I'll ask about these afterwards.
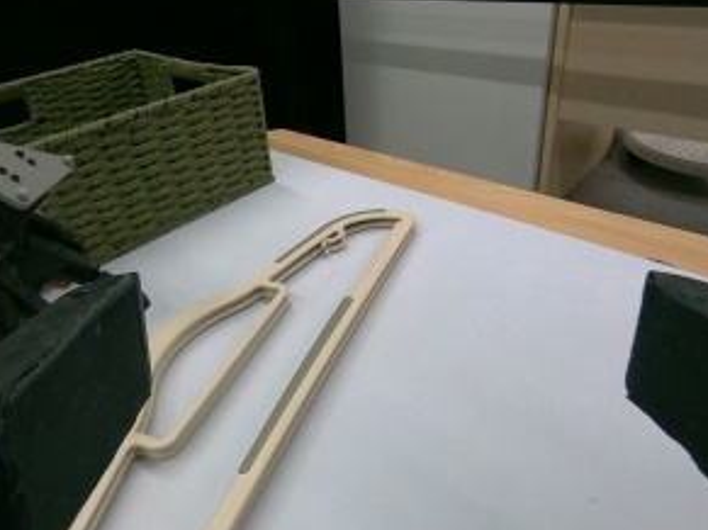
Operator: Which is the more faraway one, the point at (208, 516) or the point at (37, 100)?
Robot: point at (37, 100)
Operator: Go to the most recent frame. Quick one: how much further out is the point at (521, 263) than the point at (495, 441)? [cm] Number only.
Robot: 13.1
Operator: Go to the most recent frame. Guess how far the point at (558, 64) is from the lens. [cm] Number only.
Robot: 138.6
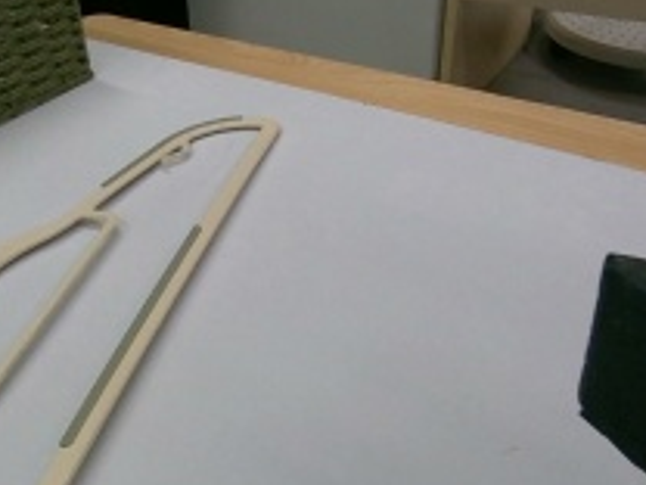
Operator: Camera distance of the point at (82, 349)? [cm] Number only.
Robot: 29.8
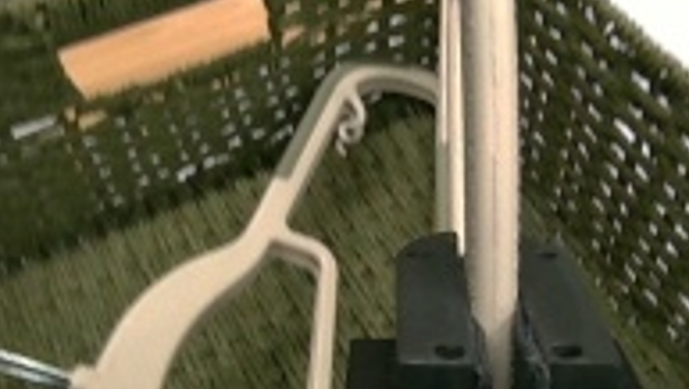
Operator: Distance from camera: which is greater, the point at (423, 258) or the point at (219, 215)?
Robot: point at (219, 215)
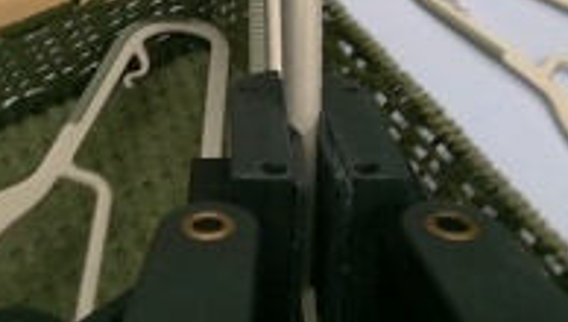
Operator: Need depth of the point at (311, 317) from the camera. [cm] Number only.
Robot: 8.9
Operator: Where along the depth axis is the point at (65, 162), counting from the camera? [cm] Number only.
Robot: 27.8
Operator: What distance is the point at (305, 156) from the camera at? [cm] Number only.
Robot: 9.1
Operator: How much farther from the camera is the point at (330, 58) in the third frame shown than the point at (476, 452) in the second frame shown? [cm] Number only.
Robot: 9.4
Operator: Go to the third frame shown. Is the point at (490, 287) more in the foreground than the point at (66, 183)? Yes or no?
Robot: Yes.
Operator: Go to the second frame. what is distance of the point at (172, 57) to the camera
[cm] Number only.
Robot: 60.3
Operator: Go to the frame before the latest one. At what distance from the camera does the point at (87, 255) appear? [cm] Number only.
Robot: 33.7
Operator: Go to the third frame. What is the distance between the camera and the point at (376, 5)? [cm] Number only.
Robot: 34.9
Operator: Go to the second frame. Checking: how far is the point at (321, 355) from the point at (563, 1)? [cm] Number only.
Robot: 131.8
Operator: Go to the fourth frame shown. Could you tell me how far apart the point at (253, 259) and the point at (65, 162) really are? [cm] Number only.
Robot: 23.1
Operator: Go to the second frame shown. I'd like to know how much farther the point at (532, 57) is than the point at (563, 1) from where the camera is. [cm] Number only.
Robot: 54.0
